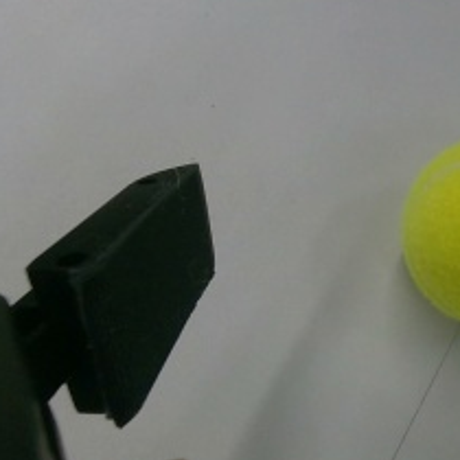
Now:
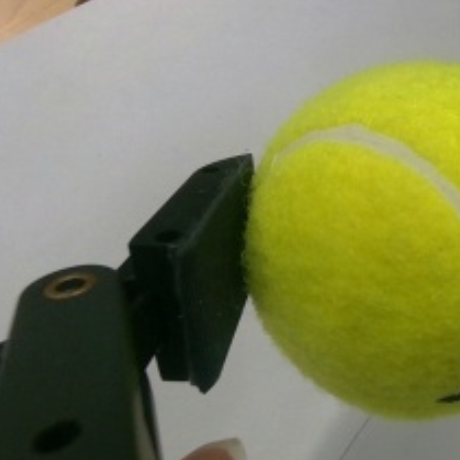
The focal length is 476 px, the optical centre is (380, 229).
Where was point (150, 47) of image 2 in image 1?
out of view
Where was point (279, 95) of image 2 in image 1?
[155, 123]
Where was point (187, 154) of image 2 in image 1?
[19, 240]
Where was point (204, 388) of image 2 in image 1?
on the gripper
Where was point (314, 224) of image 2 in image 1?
moved
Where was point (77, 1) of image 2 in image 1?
out of view
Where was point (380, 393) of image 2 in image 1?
moved
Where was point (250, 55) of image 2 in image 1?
[111, 60]
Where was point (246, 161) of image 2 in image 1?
on the gripper
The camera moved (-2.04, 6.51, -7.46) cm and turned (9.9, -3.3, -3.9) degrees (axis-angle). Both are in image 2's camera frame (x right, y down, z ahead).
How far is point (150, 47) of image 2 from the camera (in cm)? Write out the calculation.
Match in image 1: out of view, so can't triangulate
Estimated depth: about 29.5 cm
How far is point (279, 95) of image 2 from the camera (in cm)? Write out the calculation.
Match in image 1: (155, 123)
Lens distortion: small
With the camera's turn undone = (155, 123) rotated by (-9.9, 3.3, 3.9) degrees = (197, 195)
Shift in y = 195 - 95 = 100 px
Pixels from centre = 195 - 229 = -34 px
Depth = (focal length * move down - pixels from centre * move ahead) / shift = (476 * 6.51 - (-34) * (-7.46)) / 100 = (3098.76 - 253.64) / 100 = 2845.12 / 100 = 28.5 cm
